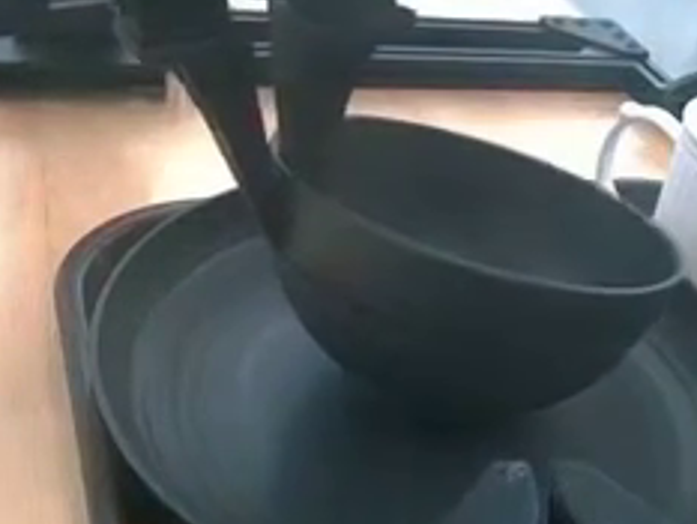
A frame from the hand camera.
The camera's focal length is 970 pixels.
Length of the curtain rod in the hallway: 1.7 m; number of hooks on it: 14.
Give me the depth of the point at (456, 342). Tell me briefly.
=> Somewhere near 0.291 m.
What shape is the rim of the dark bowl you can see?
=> The rim of the bowl is round.
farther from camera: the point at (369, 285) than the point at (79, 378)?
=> No
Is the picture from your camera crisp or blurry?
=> Somewhat blurry.
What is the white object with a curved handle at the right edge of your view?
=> It looks like a white mug.
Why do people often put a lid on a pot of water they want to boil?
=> A lid keeps heat in, so the water boils sooner.
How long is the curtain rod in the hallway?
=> The curtain rod in the hallway is 1.7 m long.
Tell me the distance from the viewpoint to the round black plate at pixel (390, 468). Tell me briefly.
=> 0.343 m.
